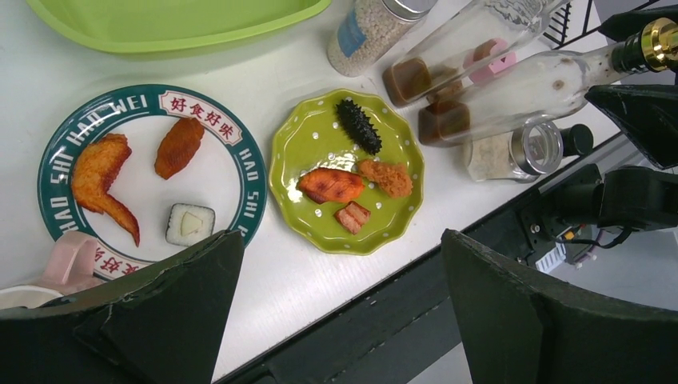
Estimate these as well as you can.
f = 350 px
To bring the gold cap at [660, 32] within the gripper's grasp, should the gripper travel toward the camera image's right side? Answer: Yes
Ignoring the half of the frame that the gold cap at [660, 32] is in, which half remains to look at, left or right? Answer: Left
